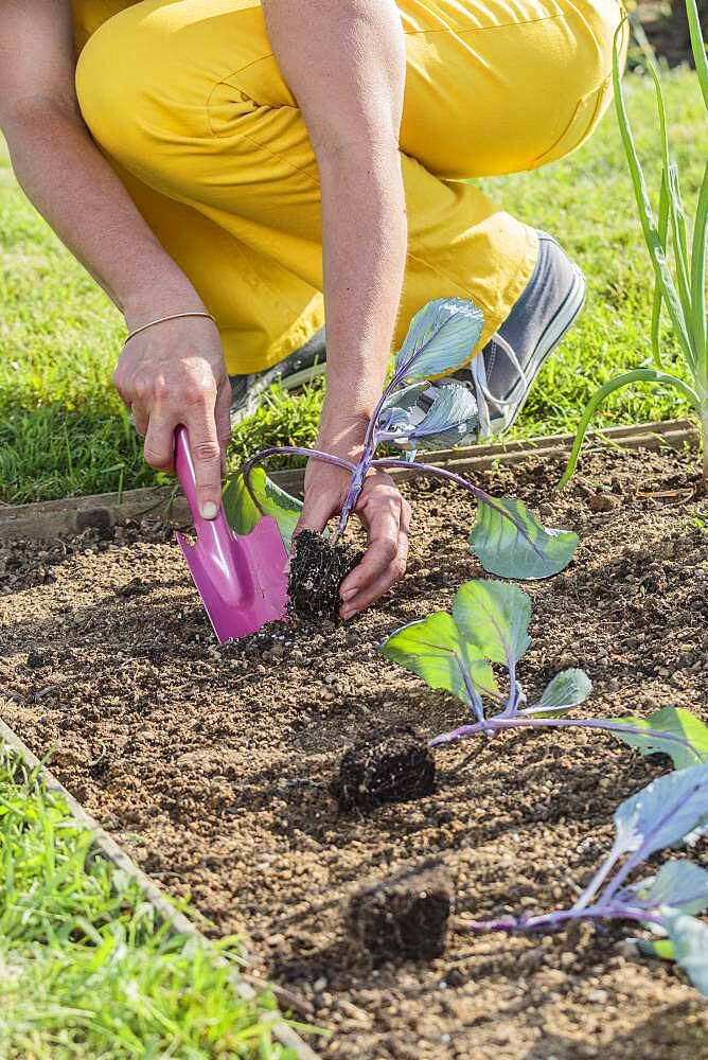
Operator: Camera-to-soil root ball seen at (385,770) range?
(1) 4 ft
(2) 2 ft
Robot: (1) 4 ft
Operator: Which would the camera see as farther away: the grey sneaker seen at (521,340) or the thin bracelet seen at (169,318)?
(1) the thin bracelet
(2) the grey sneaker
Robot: (2) the grey sneaker
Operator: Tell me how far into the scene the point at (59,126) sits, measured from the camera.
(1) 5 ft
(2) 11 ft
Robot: (1) 5 ft
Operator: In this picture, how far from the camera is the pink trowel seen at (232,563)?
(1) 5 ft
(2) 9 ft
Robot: (1) 5 ft
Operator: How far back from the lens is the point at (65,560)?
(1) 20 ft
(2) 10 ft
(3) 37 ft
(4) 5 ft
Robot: (4) 5 ft
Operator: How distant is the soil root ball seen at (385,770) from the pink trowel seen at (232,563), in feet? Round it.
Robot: 1 ft
